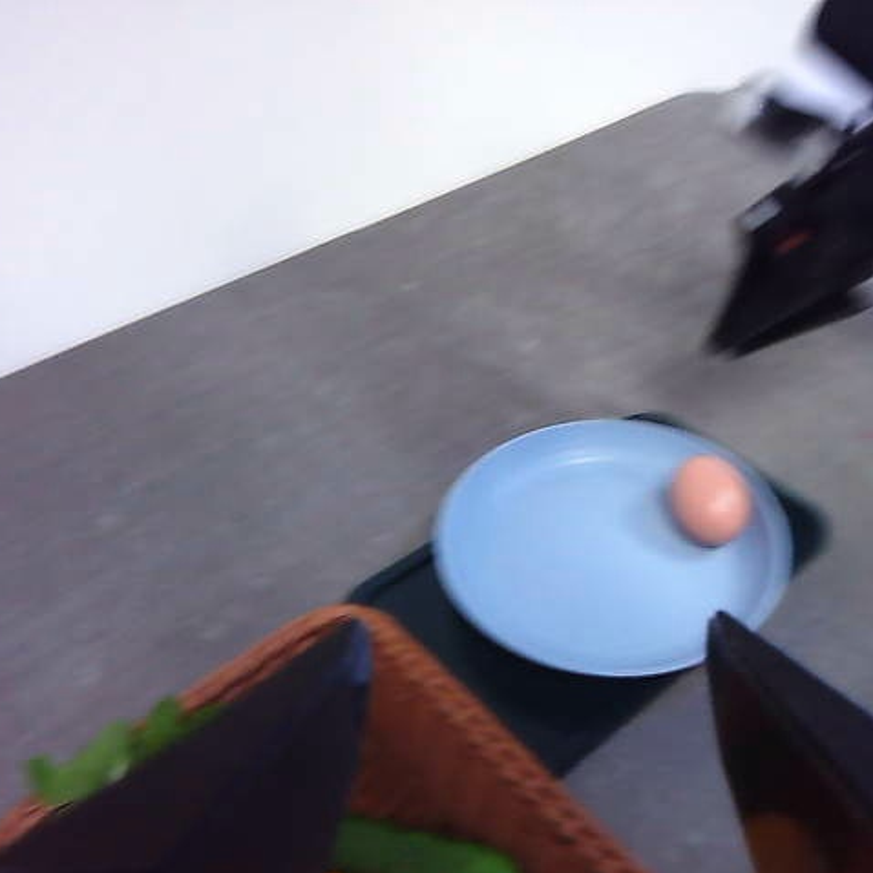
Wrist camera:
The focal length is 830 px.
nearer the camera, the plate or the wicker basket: wicker basket
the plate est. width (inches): 8.7
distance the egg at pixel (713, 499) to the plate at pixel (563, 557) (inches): 3.9
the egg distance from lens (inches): 19.9
